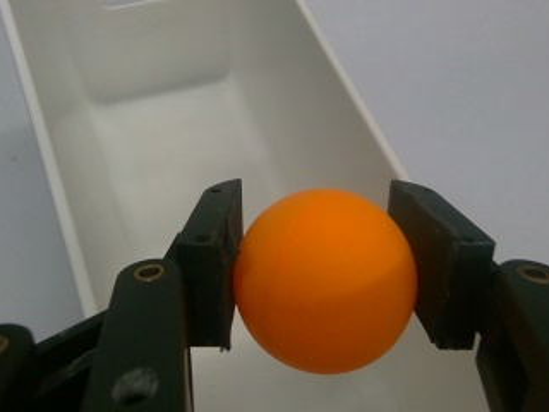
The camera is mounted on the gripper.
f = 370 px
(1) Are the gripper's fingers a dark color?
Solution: Yes, they are.
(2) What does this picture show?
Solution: A black two-fingered gripper holds an orange ball above a white rectangular container on a pale surface.
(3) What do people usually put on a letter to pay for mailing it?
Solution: A postage stamp
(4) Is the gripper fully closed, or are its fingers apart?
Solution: Partly open, fingers apart
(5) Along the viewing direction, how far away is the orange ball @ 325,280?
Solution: 7.9 cm
